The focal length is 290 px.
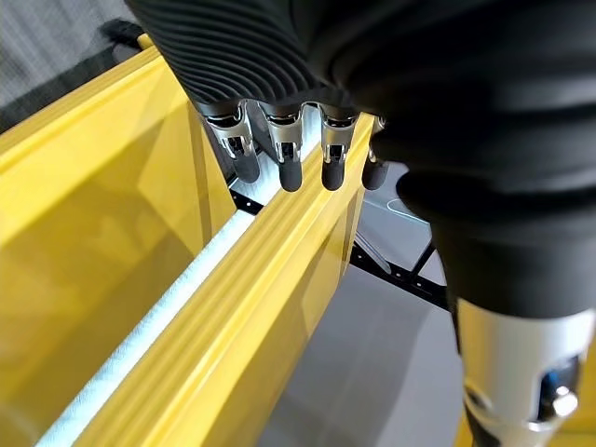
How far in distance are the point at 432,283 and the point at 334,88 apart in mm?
634

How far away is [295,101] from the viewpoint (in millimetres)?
97

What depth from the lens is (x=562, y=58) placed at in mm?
39

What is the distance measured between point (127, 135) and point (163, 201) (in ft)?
0.406

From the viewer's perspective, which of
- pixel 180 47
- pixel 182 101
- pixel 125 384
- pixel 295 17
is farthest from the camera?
pixel 182 101

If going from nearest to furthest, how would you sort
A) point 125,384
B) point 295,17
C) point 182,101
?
point 295,17
point 125,384
point 182,101

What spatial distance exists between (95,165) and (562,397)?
47.3 centimetres

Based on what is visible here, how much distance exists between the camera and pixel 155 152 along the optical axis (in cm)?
45.1

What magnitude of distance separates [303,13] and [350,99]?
0.020 metres

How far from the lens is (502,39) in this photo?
4.1 centimetres

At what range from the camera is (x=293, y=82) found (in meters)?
0.085

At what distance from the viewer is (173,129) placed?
0.468 metres

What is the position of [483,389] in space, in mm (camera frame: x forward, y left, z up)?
(70, -43, -36)

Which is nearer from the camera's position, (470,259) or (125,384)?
(470,259)

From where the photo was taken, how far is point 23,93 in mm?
414

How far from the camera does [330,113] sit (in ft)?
0.470

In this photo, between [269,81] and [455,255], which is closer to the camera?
[455,255]

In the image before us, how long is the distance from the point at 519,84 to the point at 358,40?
2.7 centimetres

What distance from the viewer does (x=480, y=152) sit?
49 mm

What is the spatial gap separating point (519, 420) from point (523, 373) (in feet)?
0.048

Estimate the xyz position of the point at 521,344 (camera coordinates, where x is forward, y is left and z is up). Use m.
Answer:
(0.060, -0.045, -0.021)

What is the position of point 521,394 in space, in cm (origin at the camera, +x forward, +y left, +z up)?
(6.5, -4.9, -3.4)

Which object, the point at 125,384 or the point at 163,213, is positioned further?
the point at 163,213
